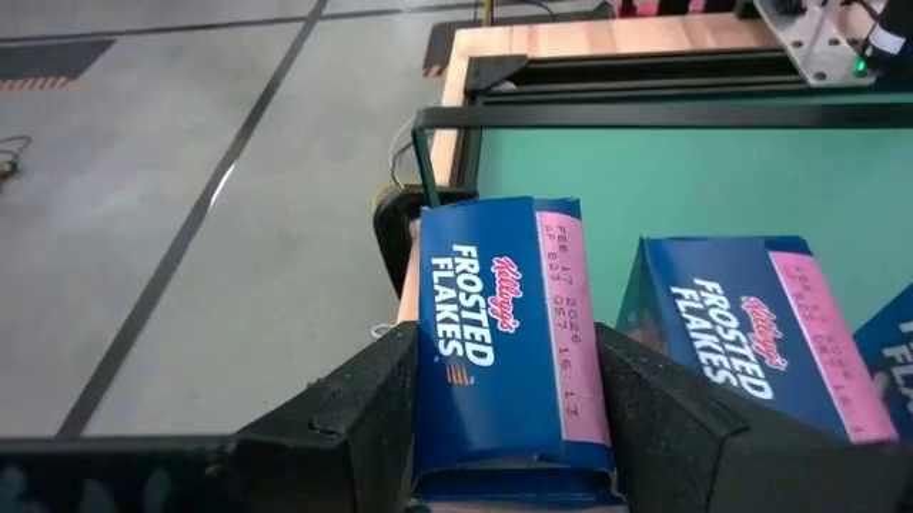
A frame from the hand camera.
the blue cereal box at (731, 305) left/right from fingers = right by 0.05 meters
